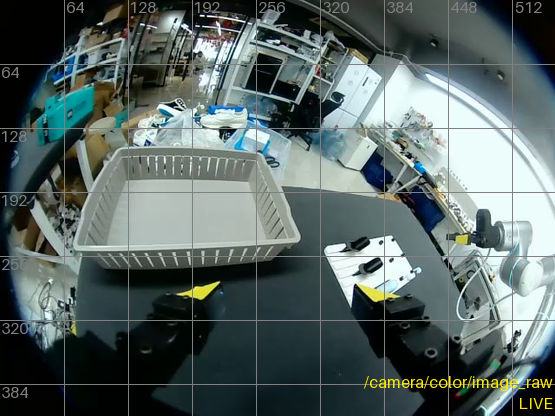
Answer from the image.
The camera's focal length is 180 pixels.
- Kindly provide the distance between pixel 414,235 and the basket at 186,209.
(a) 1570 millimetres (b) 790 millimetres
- b
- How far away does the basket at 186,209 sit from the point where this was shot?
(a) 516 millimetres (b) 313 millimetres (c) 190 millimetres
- b
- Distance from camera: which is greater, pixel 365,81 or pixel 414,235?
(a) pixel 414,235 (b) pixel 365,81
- b
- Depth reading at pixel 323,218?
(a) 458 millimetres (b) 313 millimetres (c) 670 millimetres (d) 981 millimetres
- a
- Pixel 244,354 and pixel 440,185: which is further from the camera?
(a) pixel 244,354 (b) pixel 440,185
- b
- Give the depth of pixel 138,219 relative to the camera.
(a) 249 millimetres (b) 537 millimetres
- a
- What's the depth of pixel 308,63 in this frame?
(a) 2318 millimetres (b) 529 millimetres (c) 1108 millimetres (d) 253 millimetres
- a
